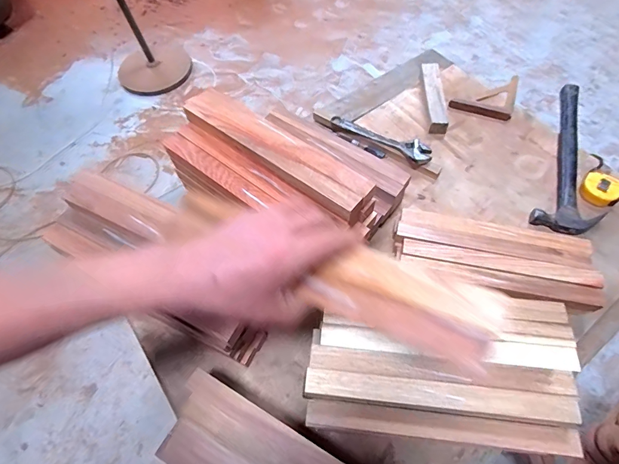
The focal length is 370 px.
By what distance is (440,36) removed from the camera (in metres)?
2.164

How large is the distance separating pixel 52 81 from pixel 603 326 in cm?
266.1

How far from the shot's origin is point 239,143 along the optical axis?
557 mm

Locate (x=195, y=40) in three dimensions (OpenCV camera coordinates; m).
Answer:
(-0.681, -1.140, 2.203)

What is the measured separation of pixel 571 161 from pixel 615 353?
0.897 metres

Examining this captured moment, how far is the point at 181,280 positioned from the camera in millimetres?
275

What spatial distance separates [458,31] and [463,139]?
1.721m

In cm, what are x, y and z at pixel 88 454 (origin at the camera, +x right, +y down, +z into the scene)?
(-69.8, 70.1, 116.9)

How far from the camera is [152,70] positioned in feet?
6.620

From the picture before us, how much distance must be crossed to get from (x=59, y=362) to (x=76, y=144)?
107.3cm

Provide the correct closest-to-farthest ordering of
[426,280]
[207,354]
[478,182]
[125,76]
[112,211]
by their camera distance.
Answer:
[426,280] → [112,211] → [207,354] → [478,182] → [125,76]

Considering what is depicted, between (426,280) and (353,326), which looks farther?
(353,326)

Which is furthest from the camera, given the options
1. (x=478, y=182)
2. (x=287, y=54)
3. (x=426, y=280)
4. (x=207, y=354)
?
(x=287, y=54)

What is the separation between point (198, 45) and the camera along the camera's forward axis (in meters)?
2.181

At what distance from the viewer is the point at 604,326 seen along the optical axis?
0.645 m

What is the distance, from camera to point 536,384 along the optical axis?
1.493 feet

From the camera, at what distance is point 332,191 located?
502mm

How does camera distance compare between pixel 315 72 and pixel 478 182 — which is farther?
pixel 315 72

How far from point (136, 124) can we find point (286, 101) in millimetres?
781

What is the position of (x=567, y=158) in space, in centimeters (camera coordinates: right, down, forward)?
(54.7, -15.6, 78.4)

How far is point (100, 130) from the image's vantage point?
186.2 centimetres

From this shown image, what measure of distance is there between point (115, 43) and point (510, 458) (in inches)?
108.97

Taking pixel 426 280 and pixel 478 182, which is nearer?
pixel 426 280
